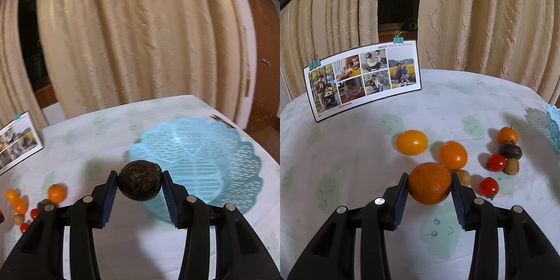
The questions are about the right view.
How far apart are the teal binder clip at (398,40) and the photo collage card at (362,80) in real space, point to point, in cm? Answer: Best guess: 13.3 centimetres.
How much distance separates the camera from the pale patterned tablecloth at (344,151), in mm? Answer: Its depth is about 198 millimetres.
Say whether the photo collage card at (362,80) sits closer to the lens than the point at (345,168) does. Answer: No.
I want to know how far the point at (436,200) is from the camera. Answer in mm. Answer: The point at (436,200) sits about 98 millimetres away.
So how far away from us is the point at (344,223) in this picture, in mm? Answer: I'd say 54 millimetres.
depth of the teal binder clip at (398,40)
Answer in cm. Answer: Depth: 25.5 centimetres.
